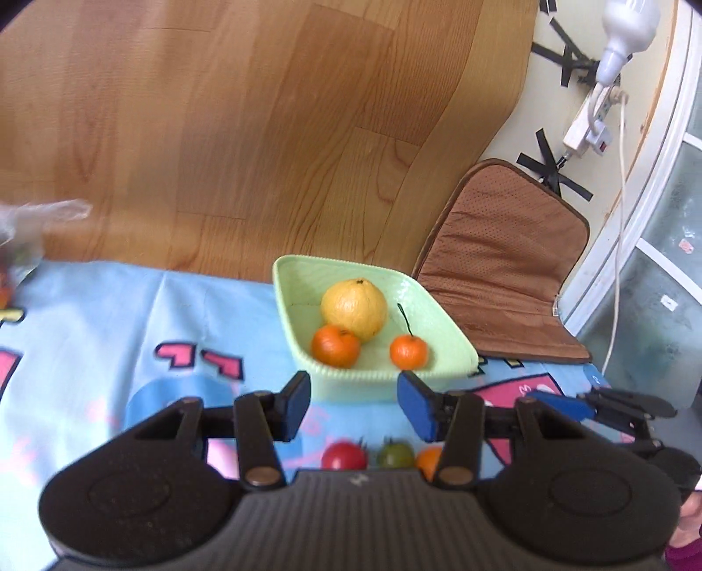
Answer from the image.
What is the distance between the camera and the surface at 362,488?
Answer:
5.4cm
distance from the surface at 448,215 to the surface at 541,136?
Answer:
20.1cm
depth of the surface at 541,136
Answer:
39.0cm
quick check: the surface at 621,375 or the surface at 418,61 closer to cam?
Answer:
The surface at 418,61
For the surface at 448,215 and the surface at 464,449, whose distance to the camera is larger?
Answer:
The surface at 448,215
